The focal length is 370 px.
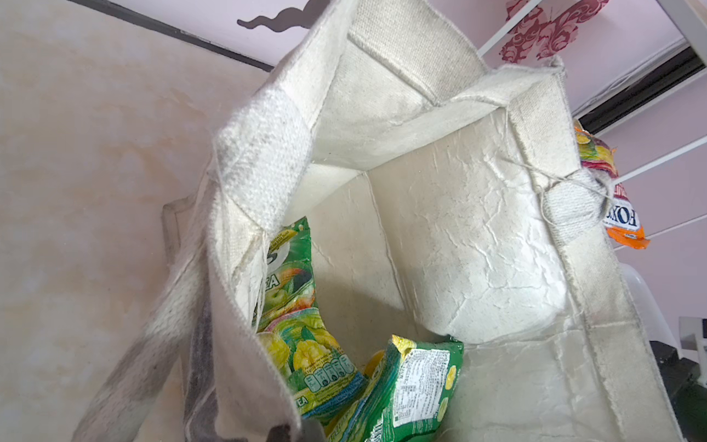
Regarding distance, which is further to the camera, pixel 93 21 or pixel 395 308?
pixel 93 21

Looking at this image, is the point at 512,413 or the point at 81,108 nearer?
the point at 512,413

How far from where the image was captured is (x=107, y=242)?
0.306m

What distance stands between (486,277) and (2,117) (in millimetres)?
438

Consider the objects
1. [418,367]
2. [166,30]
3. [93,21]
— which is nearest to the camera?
[418,367]

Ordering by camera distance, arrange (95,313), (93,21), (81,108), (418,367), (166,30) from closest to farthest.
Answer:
(418,367) < (95,313) < (81,108) < (93,21) < (166,30)

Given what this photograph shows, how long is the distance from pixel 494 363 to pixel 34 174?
41.7 cm

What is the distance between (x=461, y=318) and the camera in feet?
0.982

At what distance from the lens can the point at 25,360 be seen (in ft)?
0.774

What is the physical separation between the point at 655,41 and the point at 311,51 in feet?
2.819

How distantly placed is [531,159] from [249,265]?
0.191m

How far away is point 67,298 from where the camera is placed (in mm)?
268

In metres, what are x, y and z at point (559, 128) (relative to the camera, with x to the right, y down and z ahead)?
(0.112, -0.048, 0.233)

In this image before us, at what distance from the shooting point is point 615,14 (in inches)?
27.25

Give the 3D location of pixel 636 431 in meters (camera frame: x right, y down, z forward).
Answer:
(0.162, 0.116, 0.242)

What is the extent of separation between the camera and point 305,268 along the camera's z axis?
10.72 inches

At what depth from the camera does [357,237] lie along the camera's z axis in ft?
1.168

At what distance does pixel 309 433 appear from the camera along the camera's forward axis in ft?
0.267

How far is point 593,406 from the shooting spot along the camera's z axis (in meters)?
0.246

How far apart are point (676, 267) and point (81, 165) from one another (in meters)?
0.927

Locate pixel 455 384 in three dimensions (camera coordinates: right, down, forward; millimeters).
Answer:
(76, 120, 300)

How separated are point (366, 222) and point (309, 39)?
8.92 inches

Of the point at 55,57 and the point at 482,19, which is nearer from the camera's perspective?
the point at 55,57
